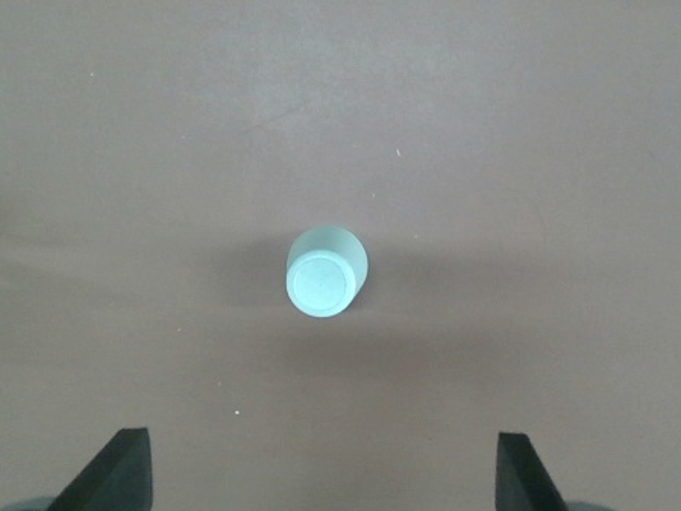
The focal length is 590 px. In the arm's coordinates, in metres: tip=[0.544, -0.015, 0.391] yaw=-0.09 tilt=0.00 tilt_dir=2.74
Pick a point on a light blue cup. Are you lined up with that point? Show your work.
Light blue cup: at (326, 257)
Spot straight below the gripper: (354, 258)
Offset right in the picture ≈ -0.022 m
Offset up in the picture ≈ 0.005 m
Picture right, in the arm's axes = (cos(yaw), sin(yaw)) = (cos(-0.09), sin(-0.09)) = (0.996, -0.090)
Picture up, in the arm's axes = (-sin(yaw), cos(yaw)) = (0.090, 0.996)
Move = offset right * picture right + offset up * picture up = -0.022 * (0.996, -0.090) + 0.005 * (0.090, 0.996) = (-0.021, 0.007) m
New position = tip + move = (0.544, -0.015) + (-0.021, 0.007) = (0.523, -0.008) m
Length of the move = sqrt((-0.021)^2 + 0.007^2) = 0.022 m
Lined up (within 0.02 m)? 0.022 >= 0.02, so no
